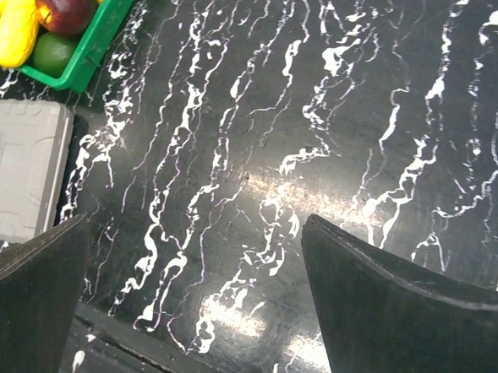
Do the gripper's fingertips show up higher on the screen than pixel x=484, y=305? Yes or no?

yes

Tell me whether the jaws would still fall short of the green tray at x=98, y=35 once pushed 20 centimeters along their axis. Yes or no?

yes

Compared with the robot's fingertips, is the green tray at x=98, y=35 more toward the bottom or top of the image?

top

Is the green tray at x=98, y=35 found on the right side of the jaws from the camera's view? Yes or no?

no

